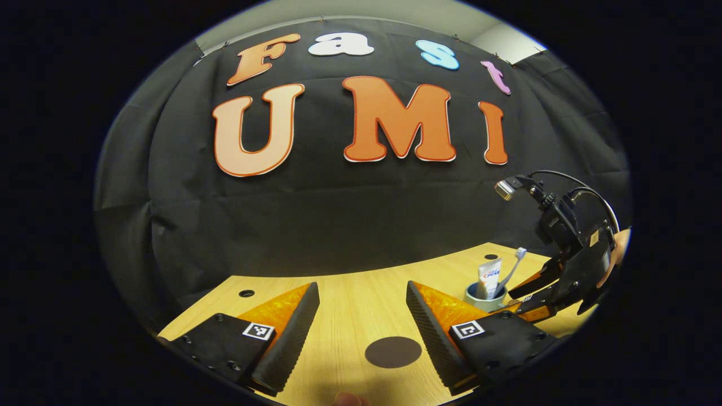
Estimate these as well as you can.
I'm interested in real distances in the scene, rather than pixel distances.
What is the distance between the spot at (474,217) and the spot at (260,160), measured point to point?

772 millimetres

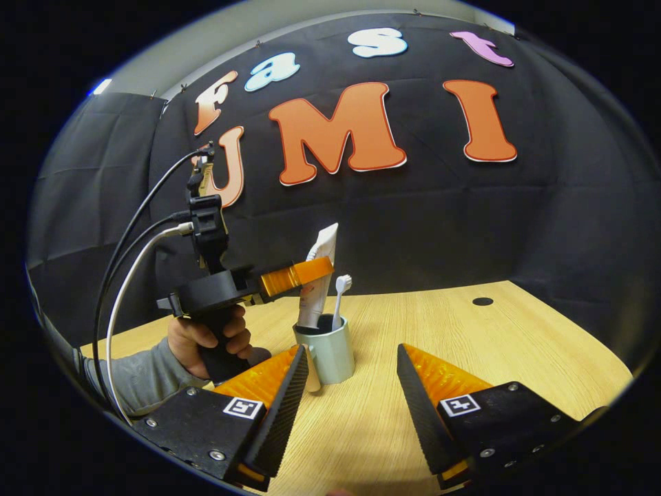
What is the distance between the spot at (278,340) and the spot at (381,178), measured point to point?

527 millimetres

